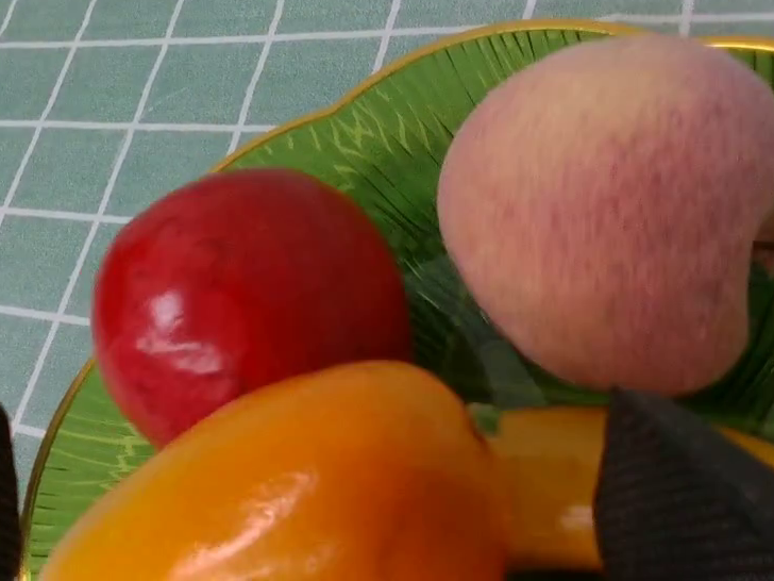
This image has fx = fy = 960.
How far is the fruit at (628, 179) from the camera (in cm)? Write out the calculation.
Real size ~ 7.9 cm
Edge pixels: (542, 366), (692, 42)
Size in the image = sqrt((692 - 542)**2 + (366 - 42)**2) = 357 px
Depth = focal length * real size / size in the image = 960 * 7.9 / 357 = 21.2 cm
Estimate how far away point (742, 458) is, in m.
0.10
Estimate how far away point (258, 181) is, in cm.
24.2
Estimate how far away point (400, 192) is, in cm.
28.8
